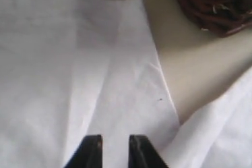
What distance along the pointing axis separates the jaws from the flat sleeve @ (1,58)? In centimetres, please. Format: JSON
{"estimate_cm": 8.3}
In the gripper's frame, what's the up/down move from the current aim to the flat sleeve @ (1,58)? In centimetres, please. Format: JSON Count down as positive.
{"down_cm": -1.1}
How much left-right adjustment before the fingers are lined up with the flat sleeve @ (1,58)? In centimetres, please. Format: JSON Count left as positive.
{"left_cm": 6.7}
